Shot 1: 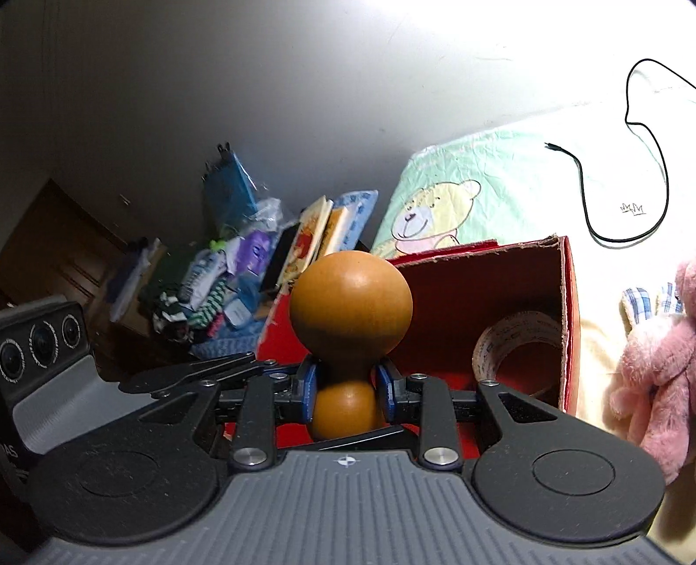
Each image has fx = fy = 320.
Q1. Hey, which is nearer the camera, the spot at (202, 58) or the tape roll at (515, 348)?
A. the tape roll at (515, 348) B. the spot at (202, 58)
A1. A.

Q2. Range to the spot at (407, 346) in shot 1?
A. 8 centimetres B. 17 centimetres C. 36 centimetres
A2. C.

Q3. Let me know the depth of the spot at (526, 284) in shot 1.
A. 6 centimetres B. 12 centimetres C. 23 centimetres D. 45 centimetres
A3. C.

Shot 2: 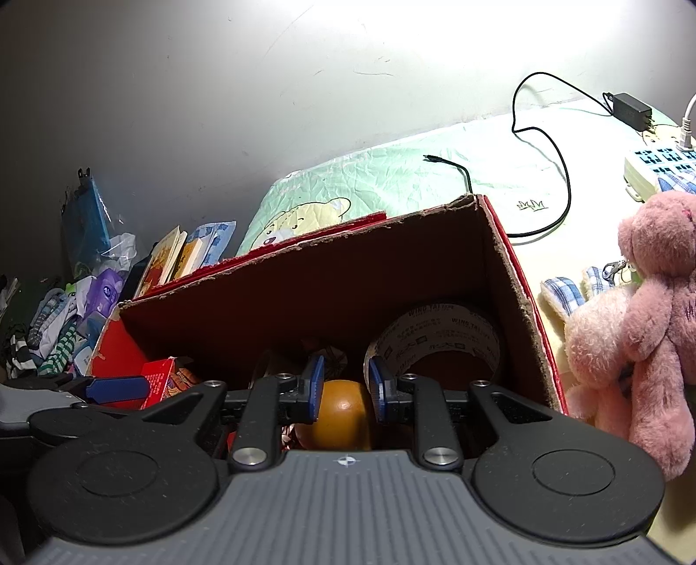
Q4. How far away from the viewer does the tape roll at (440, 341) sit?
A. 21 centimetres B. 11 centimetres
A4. A.

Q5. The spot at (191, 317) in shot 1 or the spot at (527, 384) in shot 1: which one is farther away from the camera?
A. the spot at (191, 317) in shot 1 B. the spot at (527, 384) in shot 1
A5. A.

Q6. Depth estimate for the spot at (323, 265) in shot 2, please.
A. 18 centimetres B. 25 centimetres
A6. A.

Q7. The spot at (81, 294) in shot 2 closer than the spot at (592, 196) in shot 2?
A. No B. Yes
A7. A.

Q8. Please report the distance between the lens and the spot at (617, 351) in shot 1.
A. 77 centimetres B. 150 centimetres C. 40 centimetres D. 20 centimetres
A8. D.

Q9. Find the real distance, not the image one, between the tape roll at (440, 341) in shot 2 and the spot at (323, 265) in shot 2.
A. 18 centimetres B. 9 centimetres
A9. B.

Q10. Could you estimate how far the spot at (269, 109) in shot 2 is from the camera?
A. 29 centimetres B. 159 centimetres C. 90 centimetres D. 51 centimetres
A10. D.

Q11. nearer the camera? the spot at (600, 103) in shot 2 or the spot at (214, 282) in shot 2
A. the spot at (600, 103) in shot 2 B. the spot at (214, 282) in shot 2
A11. B.

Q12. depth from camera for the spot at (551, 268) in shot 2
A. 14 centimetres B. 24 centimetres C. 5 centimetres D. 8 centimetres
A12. B.

